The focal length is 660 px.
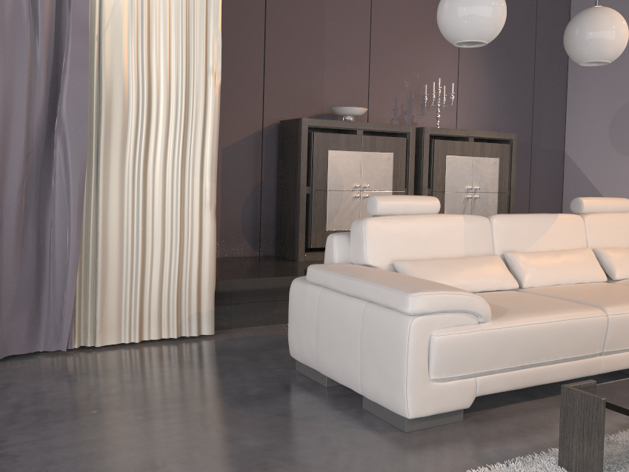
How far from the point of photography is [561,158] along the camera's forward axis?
6868 millimetres

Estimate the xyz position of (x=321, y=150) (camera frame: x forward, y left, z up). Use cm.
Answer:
(493, -5, 64)

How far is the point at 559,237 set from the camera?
374 centimetres

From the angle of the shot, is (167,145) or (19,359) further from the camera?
(167,145)

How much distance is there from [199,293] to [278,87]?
209 cm

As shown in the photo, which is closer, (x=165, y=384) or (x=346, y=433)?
(x=346, y=433)

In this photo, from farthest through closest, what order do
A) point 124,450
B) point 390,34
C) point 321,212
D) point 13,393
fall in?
point 390,34 > point 321,212 > point 13,393 > point 124,450

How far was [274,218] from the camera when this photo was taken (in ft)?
17.2

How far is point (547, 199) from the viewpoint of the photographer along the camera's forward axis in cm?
682

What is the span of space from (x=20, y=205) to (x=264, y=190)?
2326mm

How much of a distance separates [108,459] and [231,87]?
3344mm

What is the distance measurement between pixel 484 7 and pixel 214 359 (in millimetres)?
2111

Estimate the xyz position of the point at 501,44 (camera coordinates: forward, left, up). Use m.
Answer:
(6.31, -1.80, 1.85)

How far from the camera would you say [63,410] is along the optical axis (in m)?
2.58

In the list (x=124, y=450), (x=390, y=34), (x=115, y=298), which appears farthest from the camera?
(x=390, y=34)

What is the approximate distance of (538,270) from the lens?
3.47 metres

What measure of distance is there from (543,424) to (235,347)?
5.39 ft

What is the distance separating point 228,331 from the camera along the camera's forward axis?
396 cm

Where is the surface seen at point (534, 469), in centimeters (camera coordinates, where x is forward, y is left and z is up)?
(220, -71, -75)

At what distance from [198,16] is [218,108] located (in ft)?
1.70

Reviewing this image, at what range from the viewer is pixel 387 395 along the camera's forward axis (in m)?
2.53

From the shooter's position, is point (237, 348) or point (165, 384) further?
point (237, 348)

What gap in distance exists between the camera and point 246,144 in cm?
506
